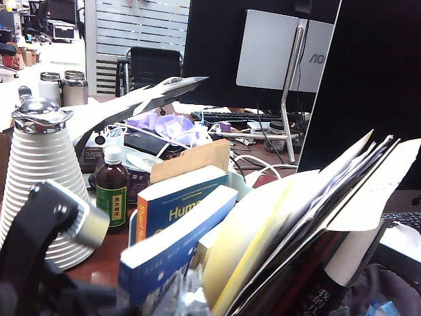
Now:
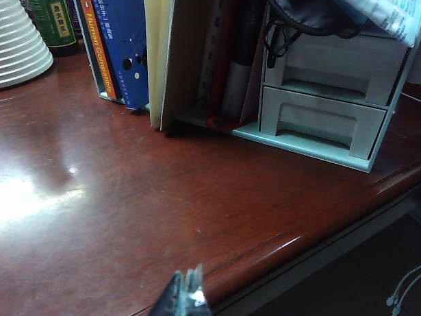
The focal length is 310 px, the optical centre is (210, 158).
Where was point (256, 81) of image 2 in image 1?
out of view
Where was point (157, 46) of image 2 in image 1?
out of view
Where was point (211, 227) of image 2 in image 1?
out of view
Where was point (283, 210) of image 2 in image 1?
out of view
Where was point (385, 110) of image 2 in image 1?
out of view
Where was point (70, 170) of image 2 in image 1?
out of view
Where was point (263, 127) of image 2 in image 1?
out of view
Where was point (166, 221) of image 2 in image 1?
out of view
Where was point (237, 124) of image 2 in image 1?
out of view
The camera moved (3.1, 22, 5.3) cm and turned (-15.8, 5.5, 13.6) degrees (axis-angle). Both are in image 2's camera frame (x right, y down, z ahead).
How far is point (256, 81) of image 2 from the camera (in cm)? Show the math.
In image 1: out of view, so can't triangulate
Depth ≈ 33.9 cm
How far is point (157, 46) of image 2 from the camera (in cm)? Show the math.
In image 1: out of view, so can't triangulate
Depth ≈ 30.7 cm
